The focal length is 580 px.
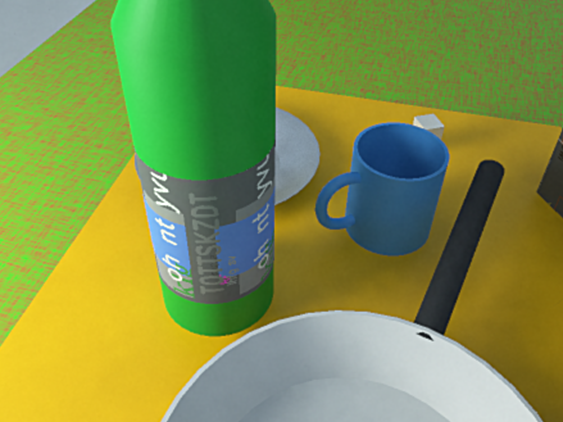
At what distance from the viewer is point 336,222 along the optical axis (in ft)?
1.608

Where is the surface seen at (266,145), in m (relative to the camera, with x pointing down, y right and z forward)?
(-0.039, -0.009, 0.343)

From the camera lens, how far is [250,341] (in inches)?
15.24

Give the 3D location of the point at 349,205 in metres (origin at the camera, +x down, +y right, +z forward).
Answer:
(-0.005, 0.059, 0.500)

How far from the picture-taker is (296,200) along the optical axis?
1.798 ft

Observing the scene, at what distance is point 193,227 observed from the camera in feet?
1.177

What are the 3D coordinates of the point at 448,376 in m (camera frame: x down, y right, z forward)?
(0.110, 0.111, 0.388)

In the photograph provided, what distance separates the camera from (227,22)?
278 mm

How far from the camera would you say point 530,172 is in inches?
22.98

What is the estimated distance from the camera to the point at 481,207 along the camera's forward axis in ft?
1.476

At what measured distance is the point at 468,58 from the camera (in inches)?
29.59

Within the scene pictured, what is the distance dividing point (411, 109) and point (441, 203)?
0.517 ft

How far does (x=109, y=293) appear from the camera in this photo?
467 millimetres
